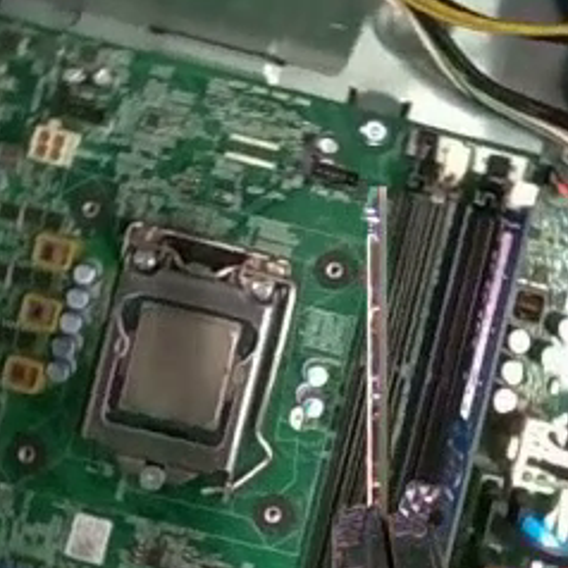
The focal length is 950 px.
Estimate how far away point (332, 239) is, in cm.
28.7
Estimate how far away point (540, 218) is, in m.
0.290
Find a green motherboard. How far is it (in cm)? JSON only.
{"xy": [56, 409], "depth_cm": 28.1}
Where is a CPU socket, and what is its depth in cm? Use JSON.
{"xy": [199, 318], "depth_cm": 27.8}
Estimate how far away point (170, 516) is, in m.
0.281
